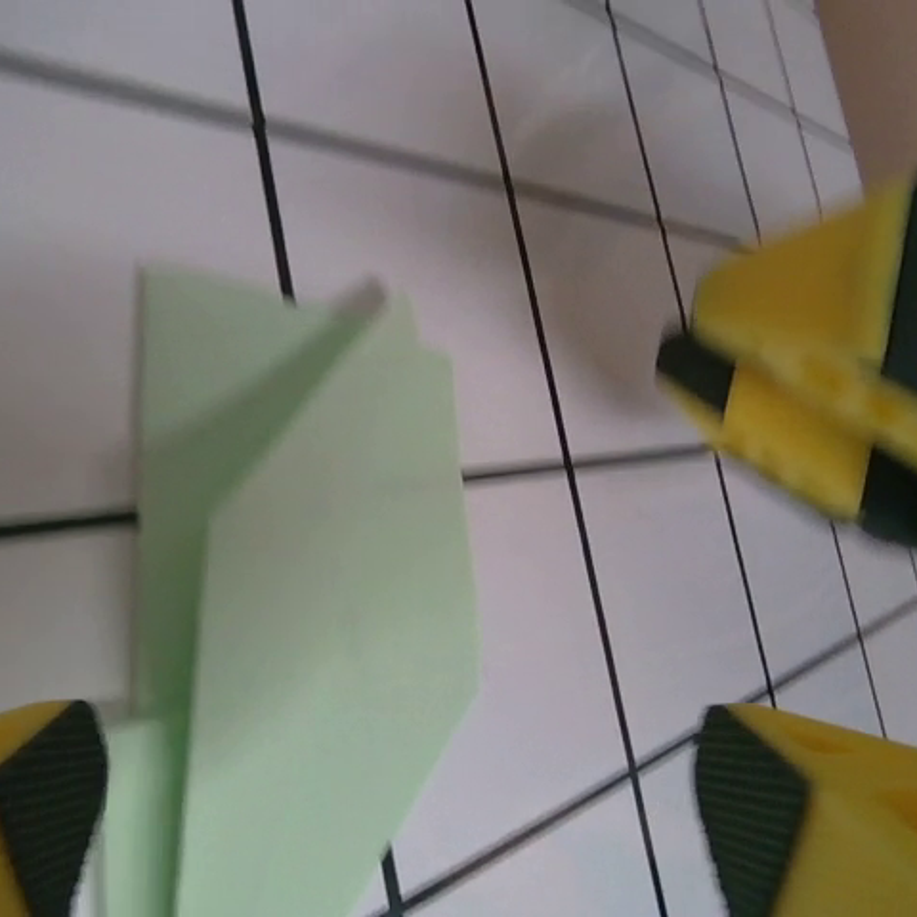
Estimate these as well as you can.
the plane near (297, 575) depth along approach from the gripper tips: 0.080 metres
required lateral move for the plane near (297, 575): left
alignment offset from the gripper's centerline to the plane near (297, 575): 0.023 metres left and 0.031 metres down
